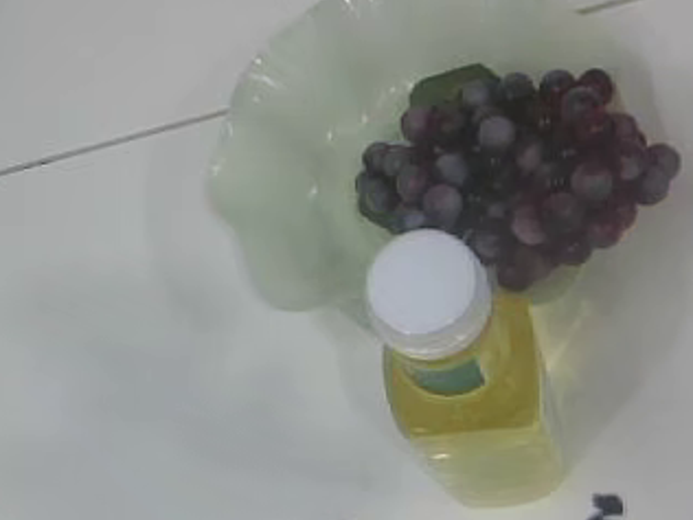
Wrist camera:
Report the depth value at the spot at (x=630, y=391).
52 centimeters from the camera.
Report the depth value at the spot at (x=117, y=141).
68 centimeters from the camera.
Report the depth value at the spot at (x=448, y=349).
36 centimeters from the camera.
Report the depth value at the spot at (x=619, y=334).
54 centimeters from the camera.
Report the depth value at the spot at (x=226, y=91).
67 centimeters from the camera.
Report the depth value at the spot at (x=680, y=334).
53 centimeters from the camera.
